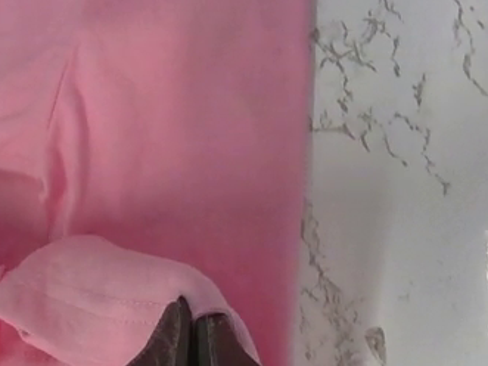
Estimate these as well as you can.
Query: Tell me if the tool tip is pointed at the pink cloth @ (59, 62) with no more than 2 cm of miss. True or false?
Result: False
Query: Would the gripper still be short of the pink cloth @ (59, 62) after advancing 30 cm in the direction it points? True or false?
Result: False
